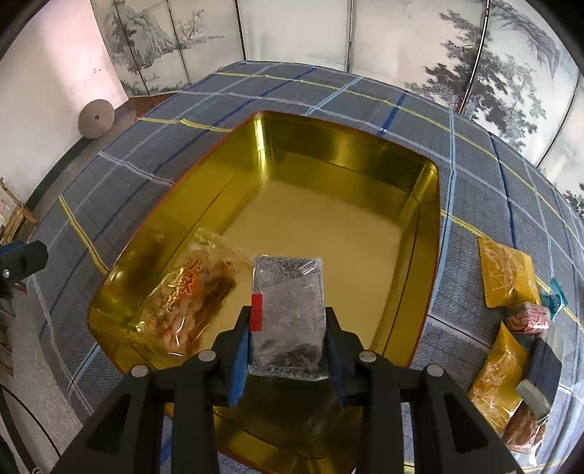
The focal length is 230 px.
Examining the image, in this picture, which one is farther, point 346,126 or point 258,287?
point 346,126

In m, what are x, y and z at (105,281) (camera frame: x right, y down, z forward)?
(-0.117, 0.025, 0.107)

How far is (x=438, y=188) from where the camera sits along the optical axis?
0.467ft

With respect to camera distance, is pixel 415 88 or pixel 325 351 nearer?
pixel 325 351

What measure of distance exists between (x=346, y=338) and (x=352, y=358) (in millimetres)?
13

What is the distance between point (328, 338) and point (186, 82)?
63.48 inches

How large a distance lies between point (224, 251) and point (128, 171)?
21.5 cm

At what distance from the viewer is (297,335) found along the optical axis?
0.094m

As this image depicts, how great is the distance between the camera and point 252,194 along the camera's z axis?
0.665 feet

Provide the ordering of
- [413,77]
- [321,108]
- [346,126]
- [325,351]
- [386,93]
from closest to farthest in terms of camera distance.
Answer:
[325,351]
[346,126]
[321,108]
[386,93]
[413,77]

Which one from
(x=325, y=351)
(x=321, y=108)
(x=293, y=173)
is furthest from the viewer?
(x=321, y=108)

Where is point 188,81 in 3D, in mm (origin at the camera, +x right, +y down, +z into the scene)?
(-640, -1001, 1100)

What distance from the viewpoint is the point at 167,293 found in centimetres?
13.2

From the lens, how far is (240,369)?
73mm

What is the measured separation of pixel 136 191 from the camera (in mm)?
218

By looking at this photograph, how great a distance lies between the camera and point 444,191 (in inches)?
8.21

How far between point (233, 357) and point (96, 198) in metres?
0.299

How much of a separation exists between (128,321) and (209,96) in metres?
0.397

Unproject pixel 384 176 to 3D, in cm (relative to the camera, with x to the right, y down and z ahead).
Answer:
(8.7, -5.8, 20.0)

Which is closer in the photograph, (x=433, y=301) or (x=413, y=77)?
(x=433, y=301)

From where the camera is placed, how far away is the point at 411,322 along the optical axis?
0.110 meters

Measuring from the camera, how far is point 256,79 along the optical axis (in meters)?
0.382

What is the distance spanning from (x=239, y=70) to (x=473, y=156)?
20.52 inches
